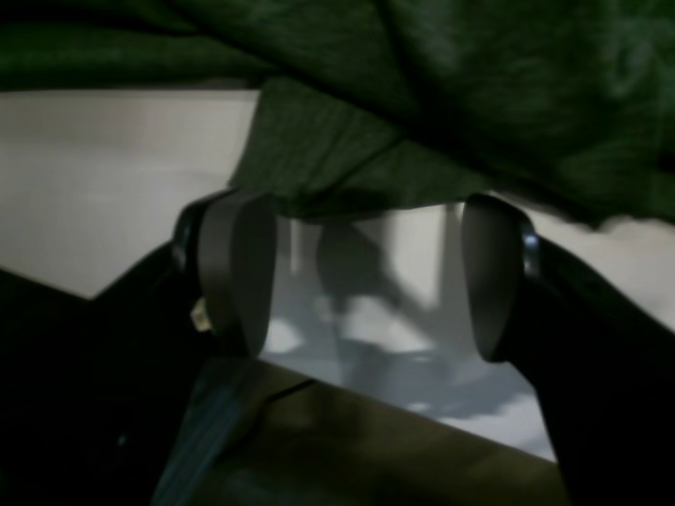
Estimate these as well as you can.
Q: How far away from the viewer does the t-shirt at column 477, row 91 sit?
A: Around 11.2 cm.
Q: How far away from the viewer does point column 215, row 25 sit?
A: Around 12.1 cm.
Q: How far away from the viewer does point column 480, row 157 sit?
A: Around 12.4 cm.
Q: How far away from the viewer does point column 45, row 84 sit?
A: Around 14.0 cm.
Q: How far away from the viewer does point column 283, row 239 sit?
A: Around 14.7 cm.
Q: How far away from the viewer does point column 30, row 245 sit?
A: Around 16.6 cm.
